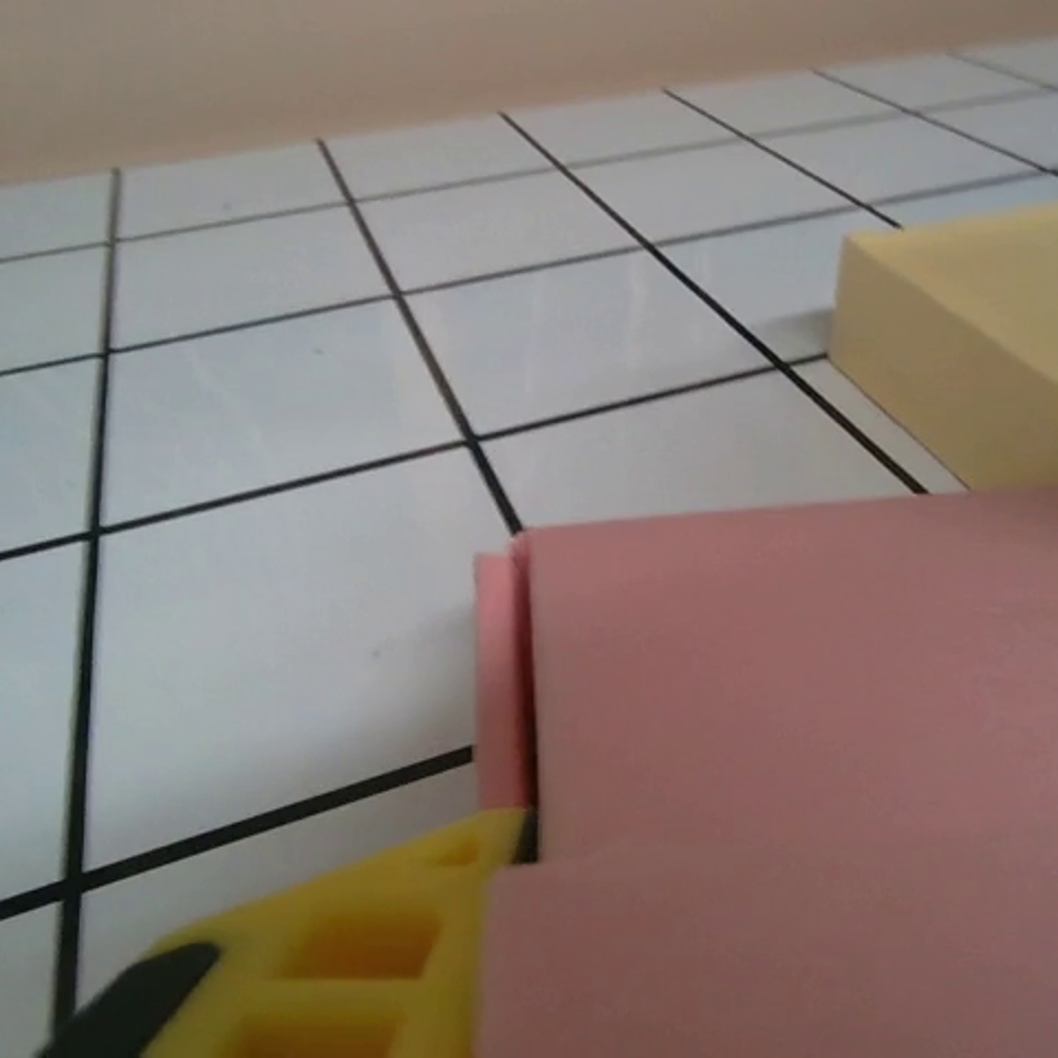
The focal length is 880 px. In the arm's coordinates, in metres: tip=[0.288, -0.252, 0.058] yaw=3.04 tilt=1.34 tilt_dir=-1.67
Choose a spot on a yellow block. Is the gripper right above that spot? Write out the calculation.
Yellow block: pixel (1001, 331)
Going straight down, the gripper lands at: (601, 851)
Offset right in the picture ≈ 0.095 m
Offset up in the picture ≈ 0.135 m
Picture right, in the arm's axes = (cos(yaw), sin(yaw)) = (cos(3.04), sin(3.04)) = (-0.995, 0.101)
Picture up, in the arm's axes = (-sin(yaw), cos(yaw)) = (-0.101, -0.995)
Move = offset right × picture right + offset up × picture up = 0.095 × (-0.995, 0.101) + 0.135 × (-0.101, -0.995) = (-0.108, -0.125) m
Target = tip + move = (0.288, -0.252) + (-0.108, -0.125) = (0.180, -0.377) m
Distance to move = √((-0.108)² + (-0.125)²) = 0.165 m
Lined up (within 0.02 m)? 0.165 ≥ 0.02, so no
